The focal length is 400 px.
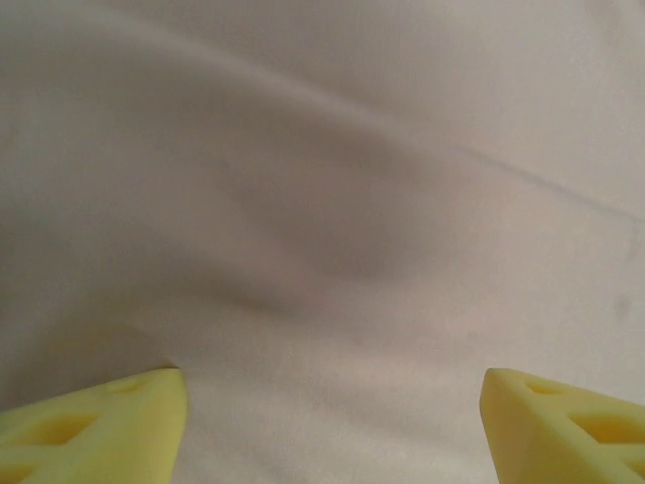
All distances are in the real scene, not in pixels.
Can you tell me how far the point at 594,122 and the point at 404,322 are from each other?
0.342ft

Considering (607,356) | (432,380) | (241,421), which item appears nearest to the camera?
(241,421)

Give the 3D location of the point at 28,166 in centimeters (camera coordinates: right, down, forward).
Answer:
(-6.0, -1.5, 7.9)

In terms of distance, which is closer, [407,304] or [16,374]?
[16,374]

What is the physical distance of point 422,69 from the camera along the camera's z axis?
11.3 centimetres

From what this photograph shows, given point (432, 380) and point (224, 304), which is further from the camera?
point (432, 380)

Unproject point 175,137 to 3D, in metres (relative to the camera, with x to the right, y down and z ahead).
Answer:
(-0.034, -0.024, 0.089)

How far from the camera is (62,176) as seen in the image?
8.1 cm

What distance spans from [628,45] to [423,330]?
0.133 m

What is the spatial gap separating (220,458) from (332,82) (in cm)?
10.1

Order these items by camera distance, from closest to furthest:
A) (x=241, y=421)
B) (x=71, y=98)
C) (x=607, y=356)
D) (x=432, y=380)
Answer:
(x=71, y=98) → (x=241, y=421) → (x=432, y=380) → (x=607, y=356)

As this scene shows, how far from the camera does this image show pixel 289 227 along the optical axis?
0.102m

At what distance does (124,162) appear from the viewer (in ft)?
0.280

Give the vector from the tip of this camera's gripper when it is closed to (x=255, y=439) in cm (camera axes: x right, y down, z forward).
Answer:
(-2.0, 1.7, 1.2)

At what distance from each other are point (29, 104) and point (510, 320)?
148mm

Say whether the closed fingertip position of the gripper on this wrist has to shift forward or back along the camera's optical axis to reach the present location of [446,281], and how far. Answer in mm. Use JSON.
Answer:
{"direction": "forward", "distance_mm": 32}

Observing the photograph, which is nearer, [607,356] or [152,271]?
[152,271]

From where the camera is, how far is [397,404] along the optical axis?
12.2cm

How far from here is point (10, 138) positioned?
77 mm

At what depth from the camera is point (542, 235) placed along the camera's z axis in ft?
0.458

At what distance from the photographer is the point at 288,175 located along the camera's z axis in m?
0.100

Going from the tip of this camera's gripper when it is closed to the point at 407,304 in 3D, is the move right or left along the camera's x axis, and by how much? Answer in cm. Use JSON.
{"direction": "right", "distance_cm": 2.3}

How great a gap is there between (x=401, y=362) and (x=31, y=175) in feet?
0.345

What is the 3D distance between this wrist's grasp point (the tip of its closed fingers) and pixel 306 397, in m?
0.020

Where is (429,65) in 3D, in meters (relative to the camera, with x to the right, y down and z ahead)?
(0.029, -0.051, 0.113)

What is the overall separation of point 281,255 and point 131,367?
44mm

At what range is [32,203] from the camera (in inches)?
3.13
